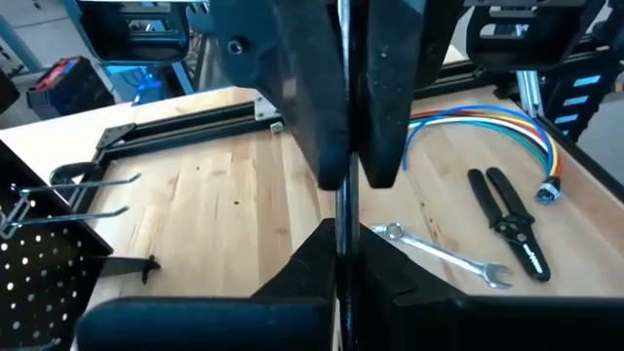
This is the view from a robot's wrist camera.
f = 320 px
> Between the point at 23,72 and the point at 462,170, which is nearer the lens? Reply in plain English.
the point at 462,170
> what depth is the point at 110,286 at
I need it in inches. No need to be exact. Reply in plain English.
Close to 16 inches.
> Find the depth of the point at 114,199. I need it in inches. No need to be exact. Reply in plain English.
I'd say 20 inches.
